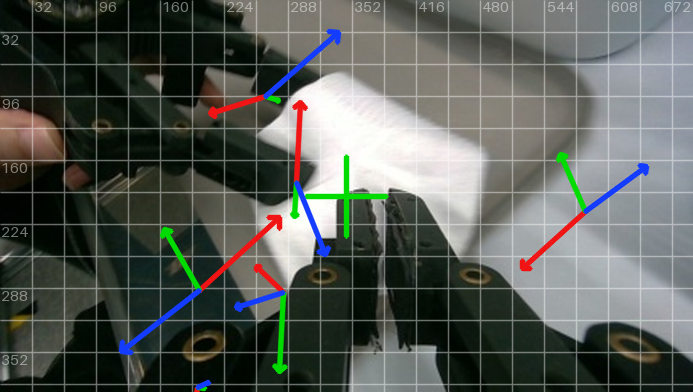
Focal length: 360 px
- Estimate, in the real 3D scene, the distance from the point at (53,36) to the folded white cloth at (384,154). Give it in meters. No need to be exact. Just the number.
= 0.12
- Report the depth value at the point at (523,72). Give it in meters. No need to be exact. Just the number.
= 0.17
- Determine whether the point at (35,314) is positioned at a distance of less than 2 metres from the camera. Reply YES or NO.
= YES
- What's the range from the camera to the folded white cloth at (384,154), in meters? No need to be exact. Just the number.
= 0.11
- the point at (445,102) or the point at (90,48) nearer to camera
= point at (90,48)
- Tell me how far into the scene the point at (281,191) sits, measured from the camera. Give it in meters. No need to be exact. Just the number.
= 0.12
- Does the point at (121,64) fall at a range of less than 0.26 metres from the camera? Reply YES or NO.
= YES
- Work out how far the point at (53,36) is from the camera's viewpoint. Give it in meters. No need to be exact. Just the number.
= 0.12
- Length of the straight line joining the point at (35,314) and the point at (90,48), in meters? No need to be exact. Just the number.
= 1.30
